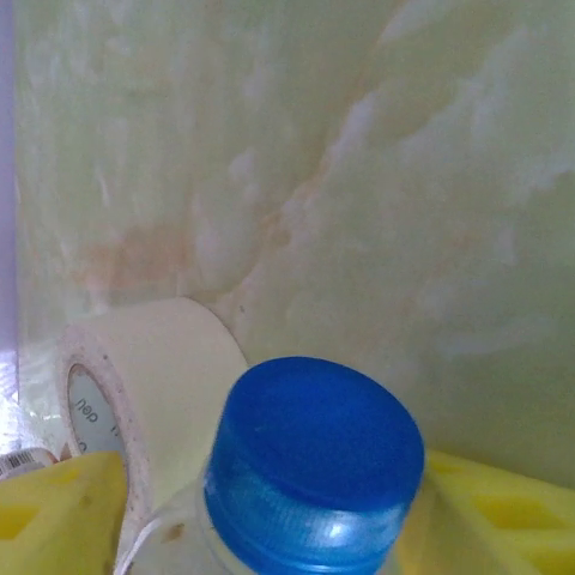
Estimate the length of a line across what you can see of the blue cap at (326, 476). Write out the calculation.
Physical size ≈ 3.1 cm
Endpoints: (213, 445), (413, 500)
Size in the image = √((413 − 213)² + (500 − 445)²) = 207 px
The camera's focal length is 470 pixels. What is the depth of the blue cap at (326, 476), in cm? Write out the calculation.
Depth = focal length × physical size ÷ size in the image = 470 × 3.1 ÷ 207 = 7.0 cm
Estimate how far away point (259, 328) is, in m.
0.123
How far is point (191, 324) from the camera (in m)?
0.132
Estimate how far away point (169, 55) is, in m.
0.132
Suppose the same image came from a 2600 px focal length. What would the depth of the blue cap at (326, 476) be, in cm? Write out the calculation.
Depth = focal length × physical size ÷ size in the image = 2600 × 3.1 ÷ 207 = 38.9 cm
